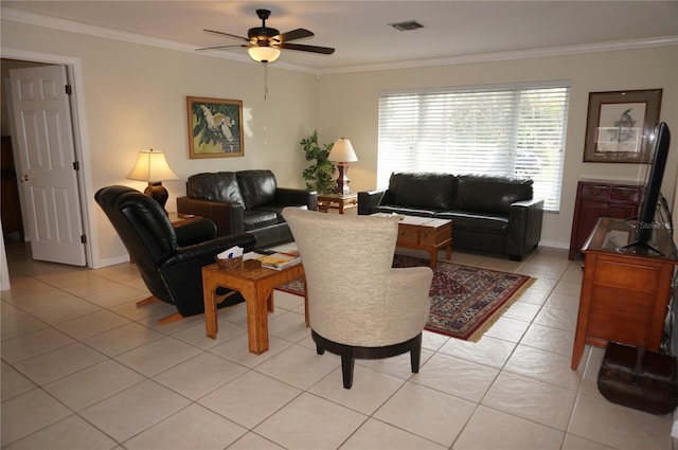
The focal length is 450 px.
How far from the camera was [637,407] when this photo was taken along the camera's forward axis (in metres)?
2.32

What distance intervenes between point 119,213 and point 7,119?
453cm

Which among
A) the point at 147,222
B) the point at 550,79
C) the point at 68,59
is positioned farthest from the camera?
the point at 550,79

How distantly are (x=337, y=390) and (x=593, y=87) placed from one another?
4.79m

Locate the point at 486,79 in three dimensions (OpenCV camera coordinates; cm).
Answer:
(195, -191, 595)

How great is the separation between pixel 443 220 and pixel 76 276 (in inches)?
153

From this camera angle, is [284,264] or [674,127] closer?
[284,264]

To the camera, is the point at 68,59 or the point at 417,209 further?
the point at 417,209

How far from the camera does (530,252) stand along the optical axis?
5.48 meters

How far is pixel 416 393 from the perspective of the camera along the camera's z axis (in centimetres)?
251

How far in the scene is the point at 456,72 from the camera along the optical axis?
614cm

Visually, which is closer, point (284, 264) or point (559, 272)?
point (284, 264)

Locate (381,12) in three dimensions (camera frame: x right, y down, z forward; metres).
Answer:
(0.37, -1.84, 3.90)

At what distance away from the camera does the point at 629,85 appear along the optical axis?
5.09m

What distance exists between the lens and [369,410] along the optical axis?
2.36 meters

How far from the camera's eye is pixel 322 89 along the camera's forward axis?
744cm

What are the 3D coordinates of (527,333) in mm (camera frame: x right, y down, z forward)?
(1368, 786, 3287)

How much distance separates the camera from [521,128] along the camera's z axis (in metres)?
5.83

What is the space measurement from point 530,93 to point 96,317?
540 cm

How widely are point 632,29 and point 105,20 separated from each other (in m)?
5.11

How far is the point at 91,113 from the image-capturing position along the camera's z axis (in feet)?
15.1

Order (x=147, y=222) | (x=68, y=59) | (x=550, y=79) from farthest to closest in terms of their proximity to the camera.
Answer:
(x=550, y=79) → (x=68, y=59) → (x=147, y=222)

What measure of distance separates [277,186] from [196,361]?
3.94 meters
